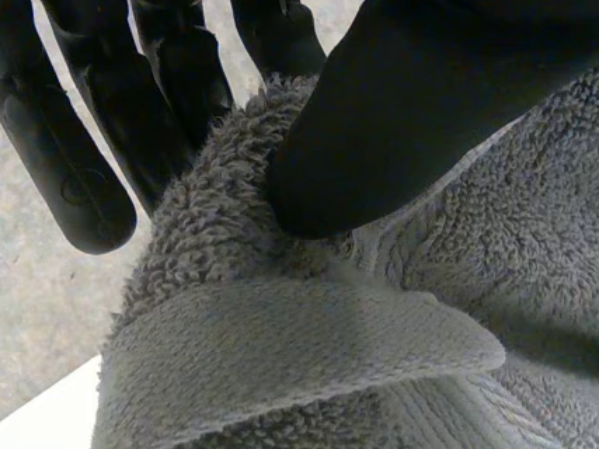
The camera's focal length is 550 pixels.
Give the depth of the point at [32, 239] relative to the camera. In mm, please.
613
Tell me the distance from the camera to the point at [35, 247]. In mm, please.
616
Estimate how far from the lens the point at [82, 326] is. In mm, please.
646
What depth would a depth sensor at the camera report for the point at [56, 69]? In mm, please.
609
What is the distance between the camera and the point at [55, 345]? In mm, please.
634
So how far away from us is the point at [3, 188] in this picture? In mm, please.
595
